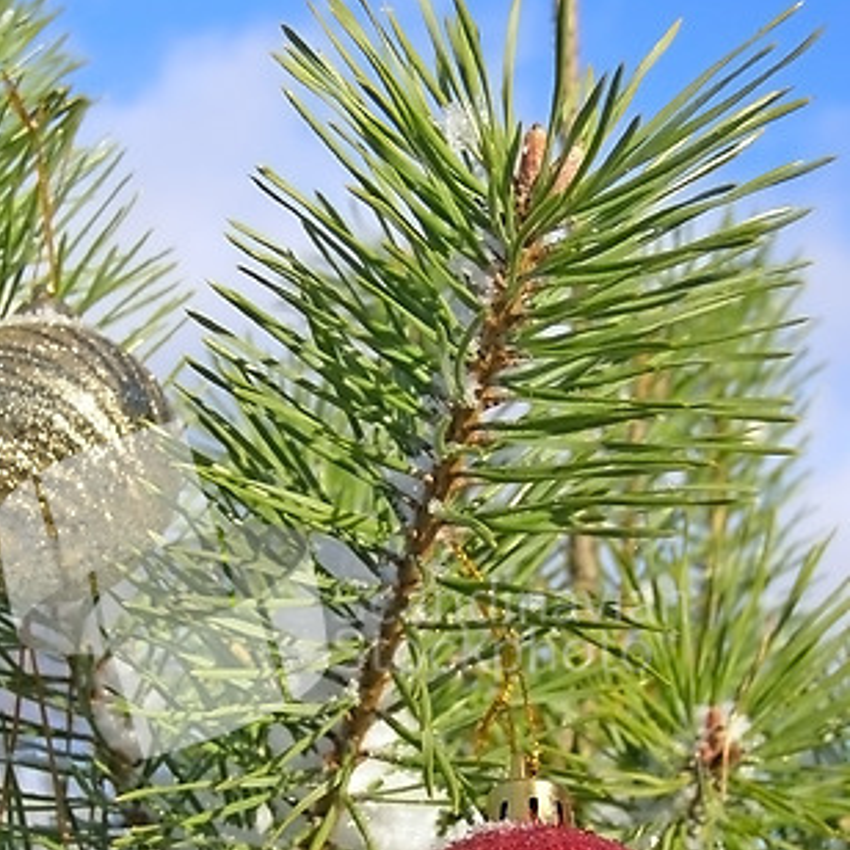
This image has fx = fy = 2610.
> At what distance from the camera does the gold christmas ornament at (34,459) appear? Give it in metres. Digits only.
0.523
